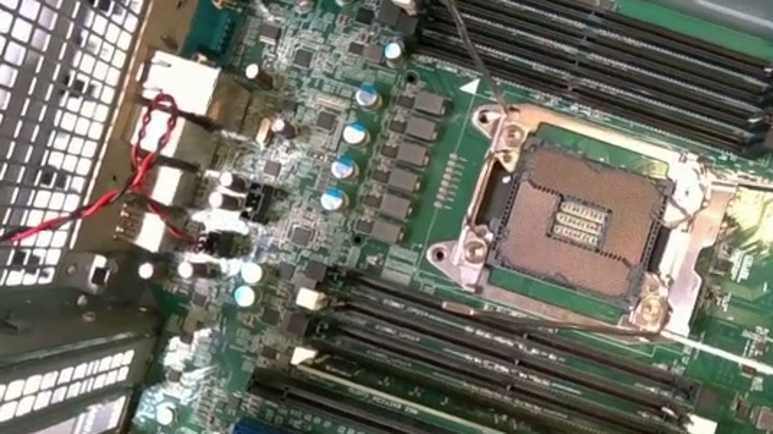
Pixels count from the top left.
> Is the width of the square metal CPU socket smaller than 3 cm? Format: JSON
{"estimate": false}
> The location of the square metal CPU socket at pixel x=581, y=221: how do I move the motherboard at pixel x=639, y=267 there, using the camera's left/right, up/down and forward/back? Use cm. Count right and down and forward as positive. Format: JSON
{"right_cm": -2.1, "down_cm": -1.8, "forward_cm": 0.3}
